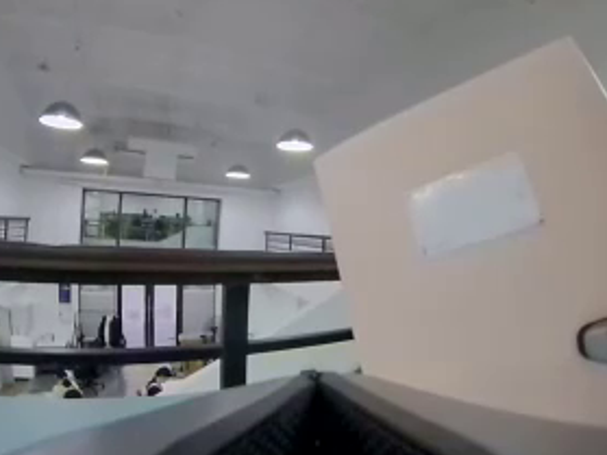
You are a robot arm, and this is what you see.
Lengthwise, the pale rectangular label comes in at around 9.2 centimeters.
